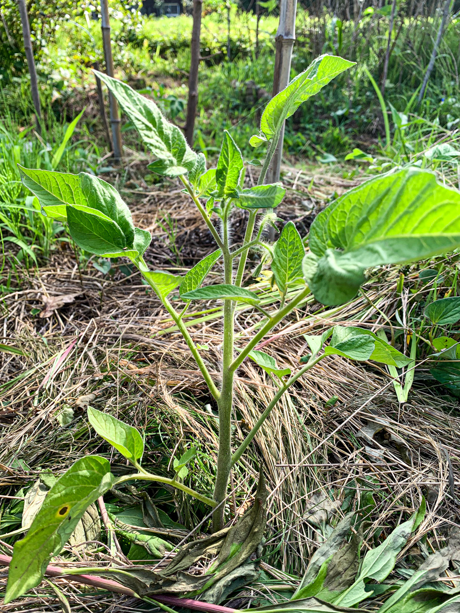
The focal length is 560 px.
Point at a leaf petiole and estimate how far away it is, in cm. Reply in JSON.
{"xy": [168, 483], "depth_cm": 35.7}
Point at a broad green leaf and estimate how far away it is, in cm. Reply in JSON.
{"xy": [56, 521], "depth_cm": 29.7}
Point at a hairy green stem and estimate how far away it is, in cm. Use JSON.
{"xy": [224, 395], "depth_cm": 36.8}
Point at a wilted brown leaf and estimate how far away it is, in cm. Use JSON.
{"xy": [55, 303], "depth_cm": 63.8}
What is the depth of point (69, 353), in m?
0.564
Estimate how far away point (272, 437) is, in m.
0.461
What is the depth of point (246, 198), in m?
0.316
